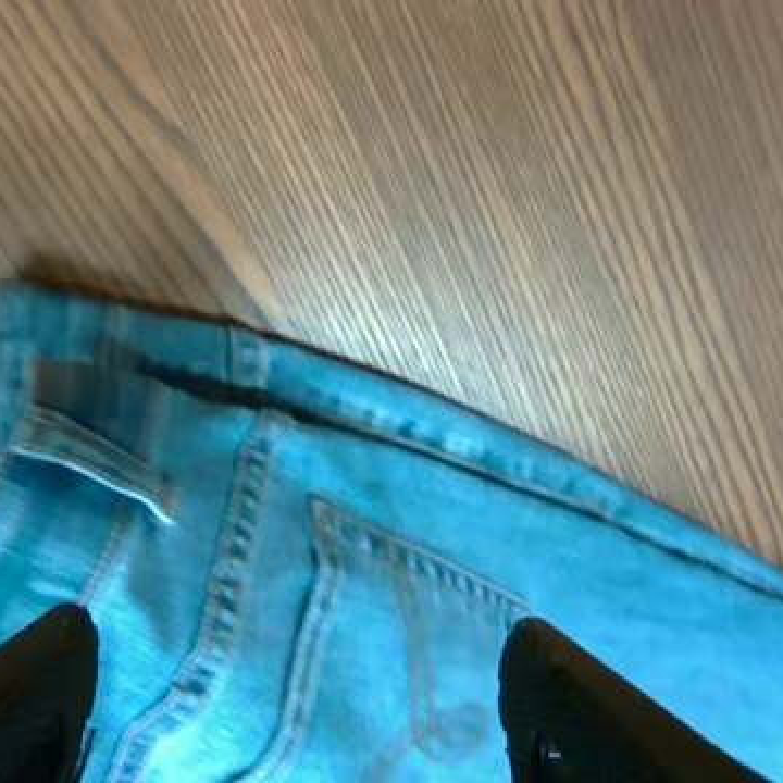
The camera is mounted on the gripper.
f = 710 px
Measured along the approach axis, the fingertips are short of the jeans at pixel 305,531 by 15.6cm.
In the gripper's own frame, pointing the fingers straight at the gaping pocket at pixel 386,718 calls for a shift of 3.5cm right and 18.2cm down.
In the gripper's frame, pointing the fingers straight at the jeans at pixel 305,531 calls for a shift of 0.1cm right and 10.0cm down.
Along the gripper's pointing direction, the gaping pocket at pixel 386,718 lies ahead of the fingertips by 13.6cm.
